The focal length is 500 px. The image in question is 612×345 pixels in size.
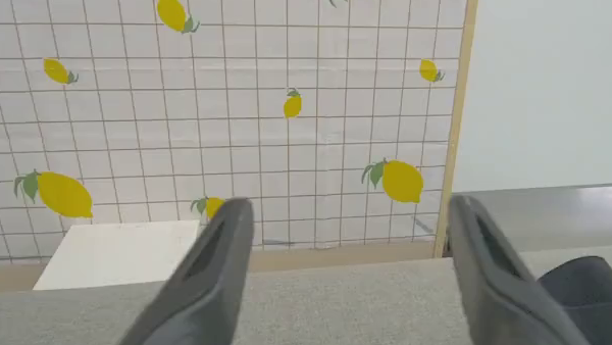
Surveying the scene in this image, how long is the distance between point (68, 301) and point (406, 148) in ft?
2.156

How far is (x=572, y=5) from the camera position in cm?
102.9

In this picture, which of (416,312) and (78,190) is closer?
(416,312)

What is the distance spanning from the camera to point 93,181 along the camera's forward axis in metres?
0.872

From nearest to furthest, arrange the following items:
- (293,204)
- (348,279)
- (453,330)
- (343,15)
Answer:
(453,330)
(348,279)
(343,15)
(293,204)

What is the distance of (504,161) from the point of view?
1.169 m

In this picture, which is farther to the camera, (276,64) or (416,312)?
(276,64)

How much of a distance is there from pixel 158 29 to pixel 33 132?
267 mm

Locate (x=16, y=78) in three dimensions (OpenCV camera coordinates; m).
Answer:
(-0.445, -0.146, 0.786)

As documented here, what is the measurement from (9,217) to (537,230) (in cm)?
110.3

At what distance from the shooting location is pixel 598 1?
1032mm

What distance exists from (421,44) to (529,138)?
47.0 centimetres

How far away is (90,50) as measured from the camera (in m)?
0.782

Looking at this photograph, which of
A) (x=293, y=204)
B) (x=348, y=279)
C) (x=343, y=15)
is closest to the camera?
(x=348, y=279)

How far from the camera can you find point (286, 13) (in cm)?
79.4

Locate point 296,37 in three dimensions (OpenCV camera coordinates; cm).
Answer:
(-1.8, -21.8, 81.1)

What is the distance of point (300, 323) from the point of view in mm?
356

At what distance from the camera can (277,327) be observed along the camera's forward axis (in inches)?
13.86

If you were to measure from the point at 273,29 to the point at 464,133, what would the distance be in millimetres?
536

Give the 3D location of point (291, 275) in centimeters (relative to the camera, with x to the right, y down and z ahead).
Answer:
(-1.3, 8.4, 41.4)

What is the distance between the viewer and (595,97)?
112.6 centimetres

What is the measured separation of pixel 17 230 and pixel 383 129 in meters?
0.665
